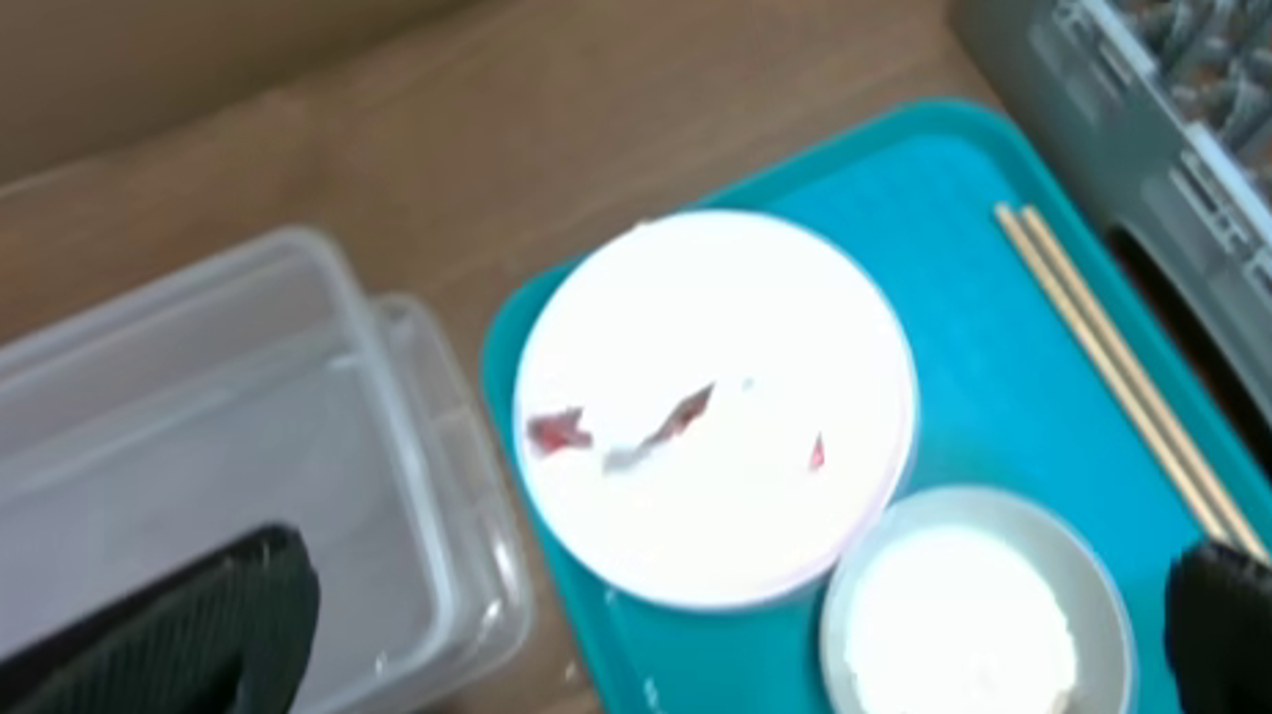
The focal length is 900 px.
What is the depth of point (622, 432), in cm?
42.6
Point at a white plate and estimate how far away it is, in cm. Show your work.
Position in the image: (721, 297)
Edge pixels: (575, 552), (848, 262)
Size in the image = √((848 - 575)² + (552 - 262)²) = 398 px
True size ≈ 18.4 cm
Depth = focal length × true size / size in the image = 900 × 18.4 / 398 = 41.6 cm
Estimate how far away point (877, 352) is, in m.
0.42
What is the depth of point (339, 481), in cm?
42.6
